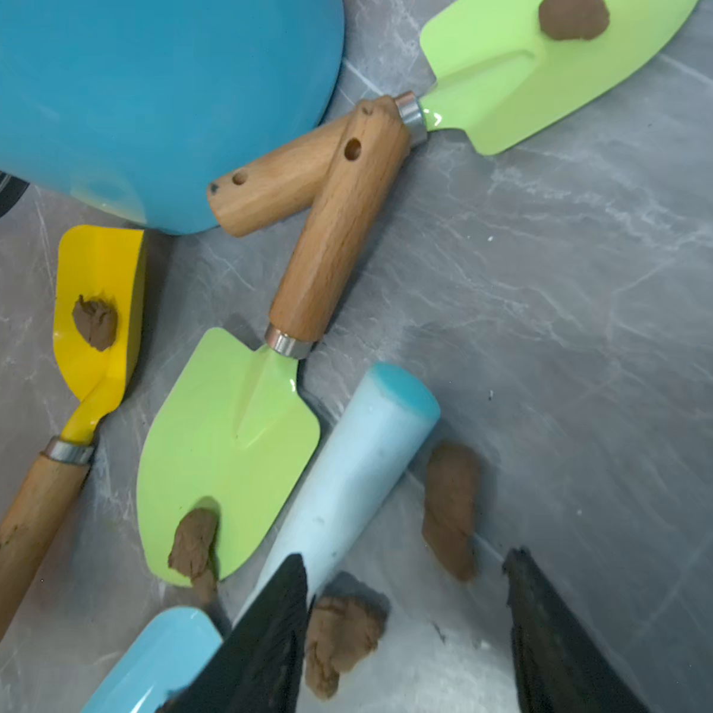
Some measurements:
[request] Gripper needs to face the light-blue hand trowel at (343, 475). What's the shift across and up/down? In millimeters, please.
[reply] 21 millimetres left and 2 millimetres up
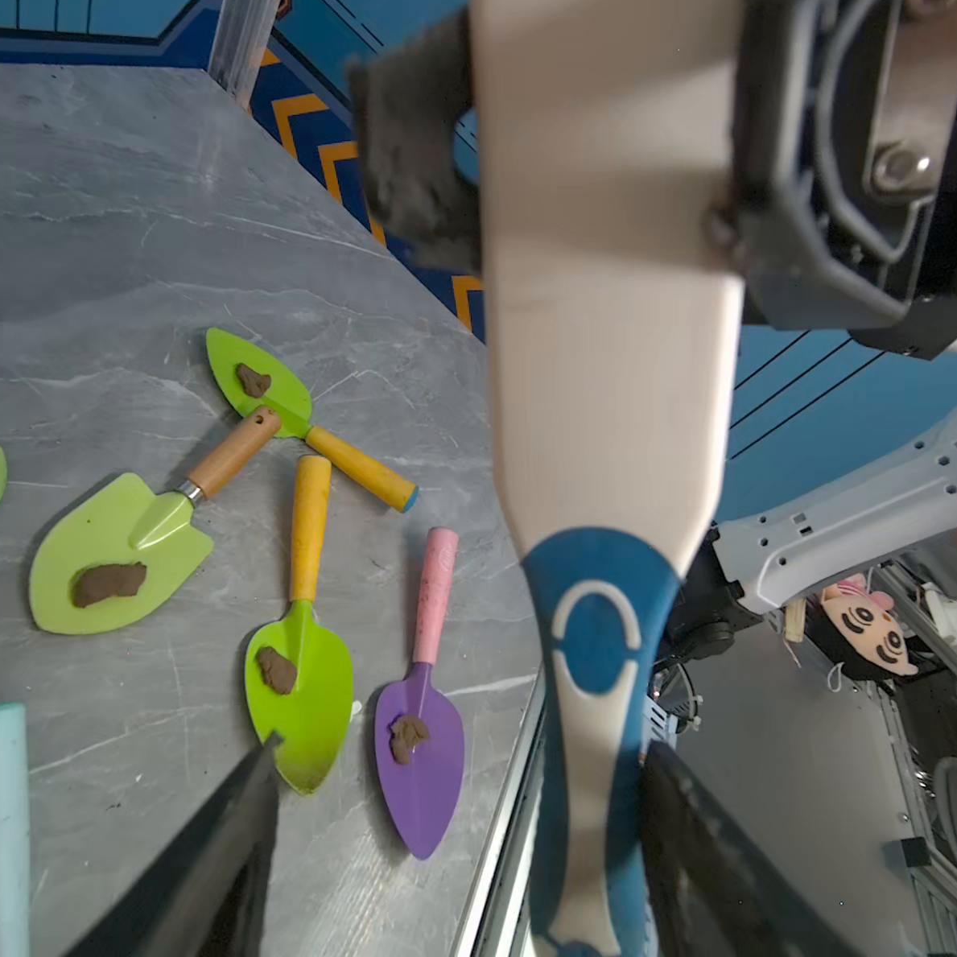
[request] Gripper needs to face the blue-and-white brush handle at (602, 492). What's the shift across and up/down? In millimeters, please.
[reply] 19 millimetres right and 51 millimetres up
